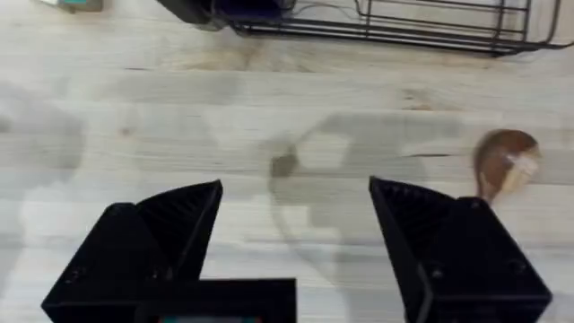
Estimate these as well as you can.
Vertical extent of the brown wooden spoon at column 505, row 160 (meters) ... 0.027
